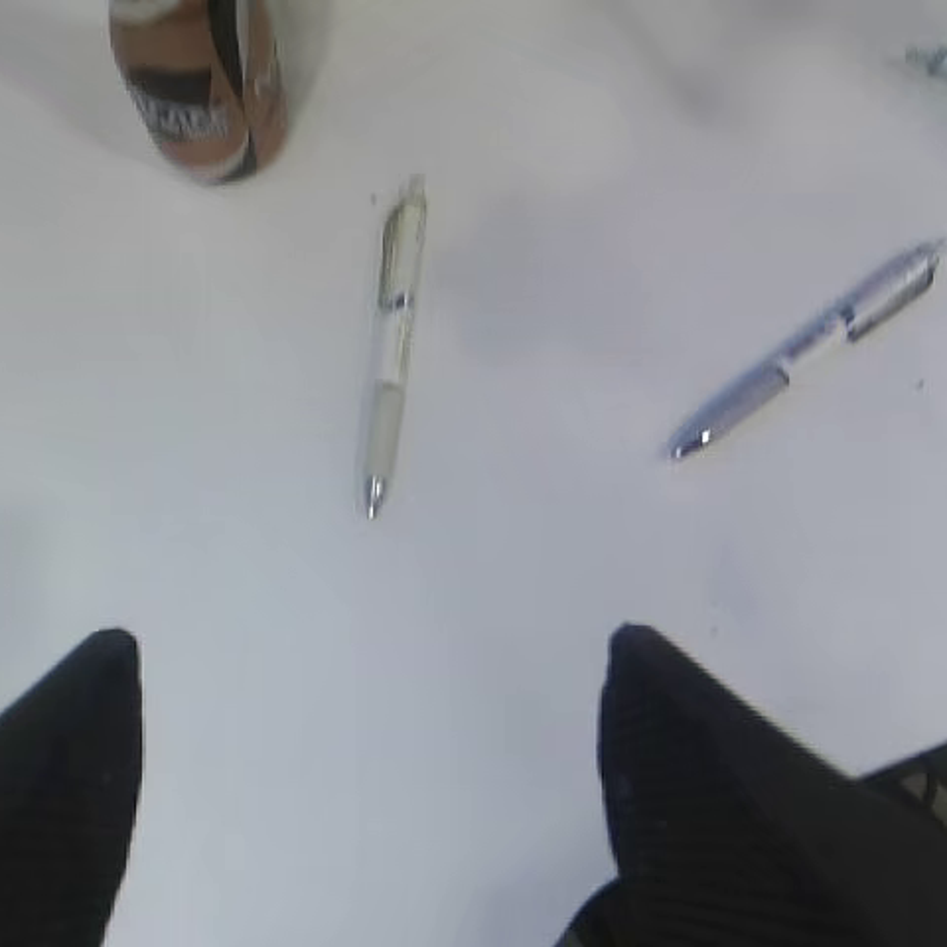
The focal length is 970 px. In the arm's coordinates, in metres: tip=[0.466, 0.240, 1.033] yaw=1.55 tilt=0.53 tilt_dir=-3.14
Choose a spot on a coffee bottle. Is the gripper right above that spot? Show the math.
Coffee bottle: at (194, 77)
Spot straight below the gripper: (372, 634)
Error right in the picture ≈ -0.061 m
Error up in the picture ≈ 0.189 m
Picture right, in the arm's axes = (cos(yaw), sin(yaw)) = (cos(1.55), sin(1.55)) = (0.021, 1.000)
Picture up, in the arm's axes = (-sin(yaw), cos(yaw)) = (-1.000, 0.021)
Move = error right × picture right + error up × picture up = -0.061 × (0.021, 1.000) + 0.189 × (-1.000, 0.021) = (-0.190, -0.057) m
Goal = tip + move = (0.466, 0.240) + (-0.190, -0.057) = (0.276, 0.183) m
Distance to move = √((-0.190)² + (-0.057)²) = 0.198 m
Lined up (within 0.02 m)? 0.198 ≥ 0.02, so no
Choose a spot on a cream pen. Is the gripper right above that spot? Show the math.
Cream pen: at (395, 346)
Spot straight below the gripper: (372, 634)
Error right in the picture ≈ 0.010 m
Error up in the picture ≈ 0.113 m
Picture right, in the arm's axes = (cos(yaw), sin(yaw)) = (cos(1.55), sin(1.55)) = (0.021, 1.000)
Picture up, in the arm's axes = (-sin(yaw), cos(yaw)) = (-1.000, 0.021)
Move = error right × picture right + error up × picture up = 0.010 × (0.021, 1.000) + 0.113 × (-1.000, 0.021) = (-0.113, 0.012) m
Goal = tip + move = (0.466, 0.240) + (-0.113, 0.012) = (0.353, 0.252) m
Distance to move = √((-0.113)² + 0.012²) = 0.114 m
Lined up (within 0.02 m)? 0.114 ≥ 0.02, so no
